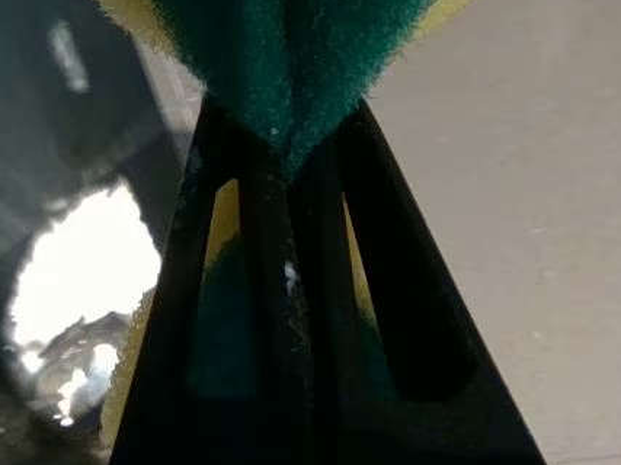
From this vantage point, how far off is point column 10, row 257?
55.9 cm
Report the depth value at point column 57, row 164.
56.4 cm
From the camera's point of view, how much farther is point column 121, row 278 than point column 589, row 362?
28.4 cm
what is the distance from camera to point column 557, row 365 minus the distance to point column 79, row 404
-27.7 cm
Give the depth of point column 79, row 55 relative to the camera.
56.5 cm
